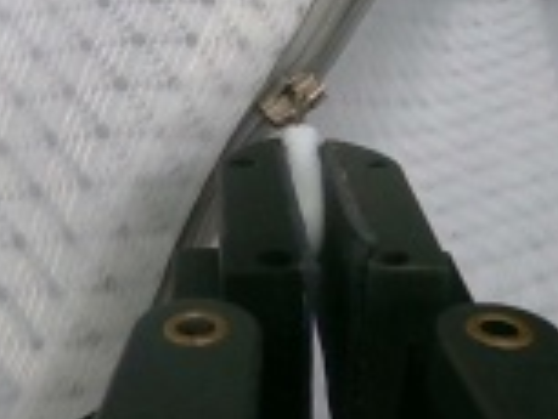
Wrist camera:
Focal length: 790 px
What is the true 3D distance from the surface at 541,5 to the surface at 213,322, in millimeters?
178 mm

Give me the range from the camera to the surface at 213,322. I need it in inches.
3.0 in

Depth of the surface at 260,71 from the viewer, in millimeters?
133 mm

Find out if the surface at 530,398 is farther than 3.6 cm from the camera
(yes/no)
yes

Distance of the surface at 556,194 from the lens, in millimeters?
188 mm

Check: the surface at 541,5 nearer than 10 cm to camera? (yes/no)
no

